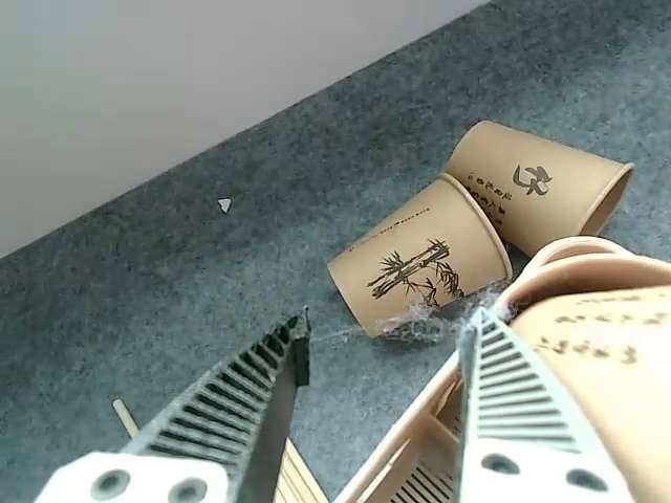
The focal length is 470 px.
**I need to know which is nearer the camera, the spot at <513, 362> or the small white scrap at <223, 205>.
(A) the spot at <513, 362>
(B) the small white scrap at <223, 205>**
A

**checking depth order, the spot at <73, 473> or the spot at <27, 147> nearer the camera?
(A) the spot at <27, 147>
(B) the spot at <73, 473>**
B

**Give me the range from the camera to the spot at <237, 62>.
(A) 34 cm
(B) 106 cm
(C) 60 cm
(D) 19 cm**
A

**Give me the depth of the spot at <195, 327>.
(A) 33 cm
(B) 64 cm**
A

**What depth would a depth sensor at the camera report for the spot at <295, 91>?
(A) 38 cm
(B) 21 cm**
A

